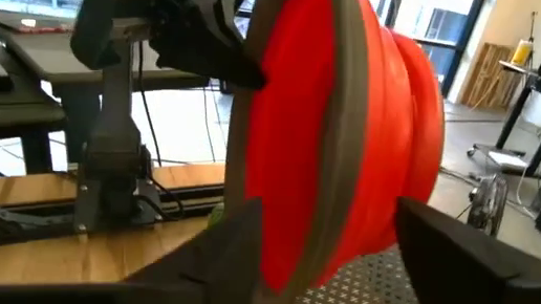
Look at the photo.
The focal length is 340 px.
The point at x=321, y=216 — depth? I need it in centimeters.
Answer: around 13.6cm
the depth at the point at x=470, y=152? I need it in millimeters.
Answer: around 3439mm
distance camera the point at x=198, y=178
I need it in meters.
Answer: around 0.738m
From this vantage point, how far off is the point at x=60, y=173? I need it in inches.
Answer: around 26.8in
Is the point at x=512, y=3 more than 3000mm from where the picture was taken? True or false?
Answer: true
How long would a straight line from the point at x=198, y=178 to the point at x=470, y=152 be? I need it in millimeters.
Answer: around 3532mm
